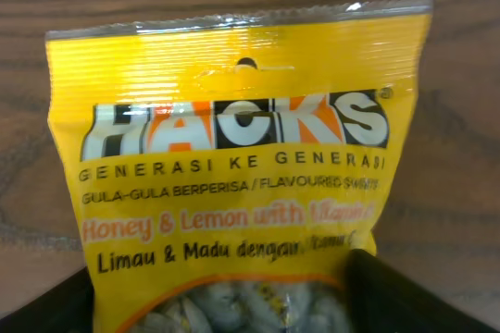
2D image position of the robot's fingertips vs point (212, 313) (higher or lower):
higher
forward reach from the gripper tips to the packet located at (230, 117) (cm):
1.7
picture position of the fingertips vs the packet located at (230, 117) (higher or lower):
lower
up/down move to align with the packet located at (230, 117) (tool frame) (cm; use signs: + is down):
-4.7
